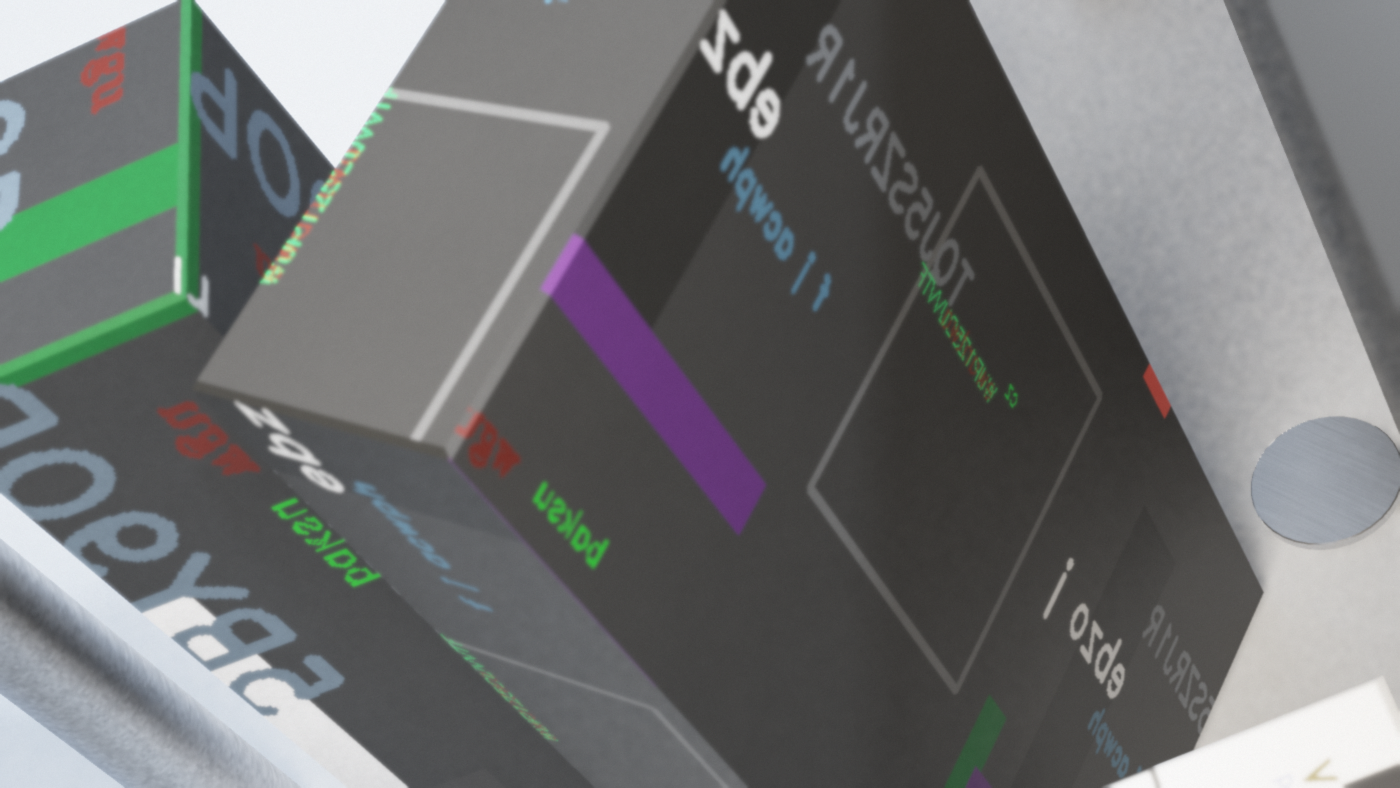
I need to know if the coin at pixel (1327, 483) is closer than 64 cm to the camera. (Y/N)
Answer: Y
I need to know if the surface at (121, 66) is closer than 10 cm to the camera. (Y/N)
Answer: N
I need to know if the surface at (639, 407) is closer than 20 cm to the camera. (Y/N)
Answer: N
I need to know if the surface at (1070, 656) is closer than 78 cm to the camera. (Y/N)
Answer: Y
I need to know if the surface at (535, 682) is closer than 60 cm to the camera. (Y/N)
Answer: Y
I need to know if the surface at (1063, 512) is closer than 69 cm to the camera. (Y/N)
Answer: Y
